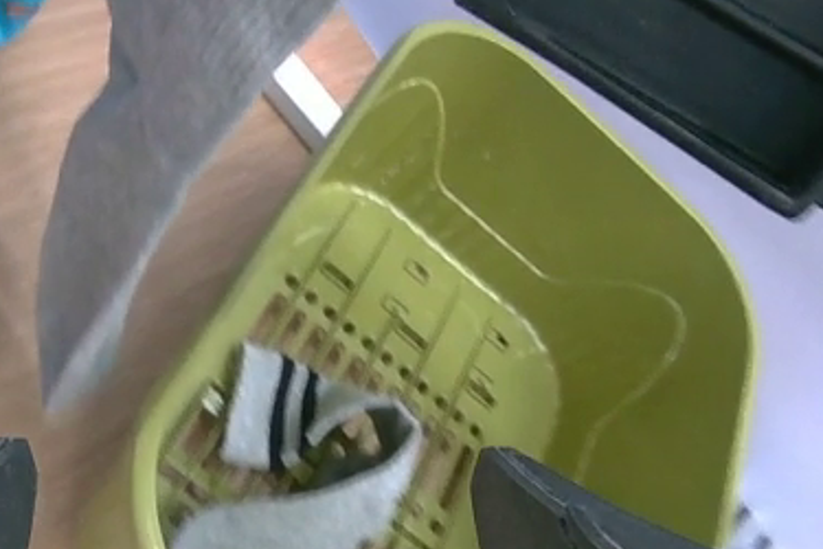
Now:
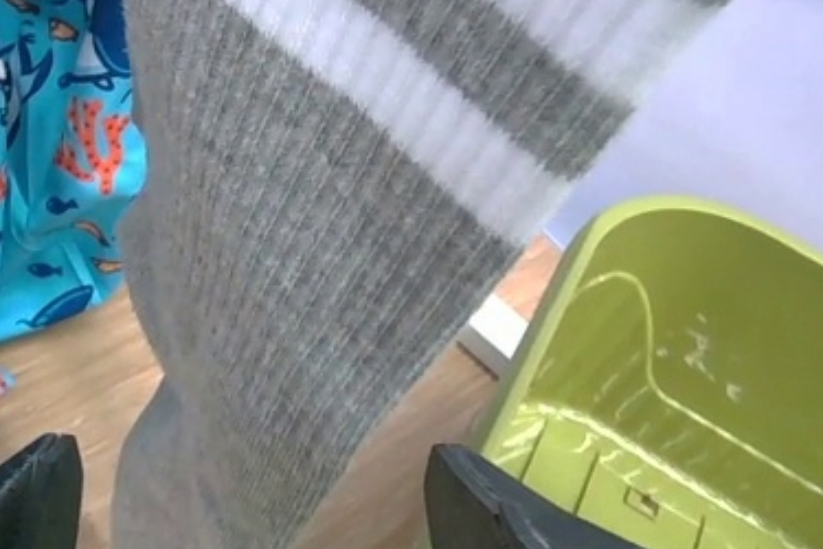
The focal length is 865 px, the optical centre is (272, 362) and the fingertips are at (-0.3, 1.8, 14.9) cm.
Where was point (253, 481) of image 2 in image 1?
[197, 113]
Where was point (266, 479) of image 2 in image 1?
[206, 110]
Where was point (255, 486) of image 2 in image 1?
[198, 115]
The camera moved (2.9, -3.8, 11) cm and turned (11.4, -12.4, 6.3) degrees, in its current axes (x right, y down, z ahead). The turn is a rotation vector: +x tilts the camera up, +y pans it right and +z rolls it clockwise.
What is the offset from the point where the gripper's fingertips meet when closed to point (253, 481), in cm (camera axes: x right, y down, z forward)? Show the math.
In image 1: (197, 113)
Lens distortion: small
Corrected for the turn = (197, 113) rotated by (-11.4, 12.4, -6.3) degrees = (368, 291)
Disparity in y = 291 - 481 = -190 px
Pixels from centre = 291 - 362 = -71 px
Depth = (focal length * move down - pixels from centre * move ahead) / disparity = (865 * (-3.8) - (-71) * 11) / (-190) = (-3287 - (-781)) / (-190) = -2506 / (-190) = 13.2 cm
Right of the camera = (x - centre x) * depth / focal length = (253 - 272) * 13.2 / 865 = -0.3 cm
Down from the camera = (y - centre y) * depth / focal length = (481 - 362) * 13.2 / 865 = 1.8 cm
Offset = (right, down, depth) - fingertips = (-0.3, 1.8, 13.2) - (-0.3, 1.8, 14.9) = (0.0, 0.0, -1.7) cm
Is that point where the fingertips would close? maybe
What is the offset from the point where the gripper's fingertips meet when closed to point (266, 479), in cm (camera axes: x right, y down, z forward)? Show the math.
In image 1: (206, 110)
Lens distortion: small
Corrected for the turn = (206, 110) rotated by (-11.4, 12.4, -6.3) degrees = (376, 287)
Disparity in y = 287 - 479 = -192 px
Pixels from centre = 287 - 362 = -75 px
Depth = (focal length * move down - pixels from centre * move ahead) / disparity = (865 * (-3.8) - (-75) * 11) / (-192) = (-3287 - (-825)) / (-192) = -2462 / (-192) = 12.8 cm
Right of the camera = (x - centre x) * depth / focal length = (266 - 272) * 12.8 / 865 = -0.1 cm
Down from the camera = (y - centre y) * depth / focal length = (479 - 362) * 12.8 / 865 = 1.7 cm
Offset = (right, down, depth) - fingertips = (-0.1, 1.7, 12.8) - (-0.3, 1.8, 14.9) = (0.2, -0.1, -2.1) cm
Is that point where the fingertips would close? maybe
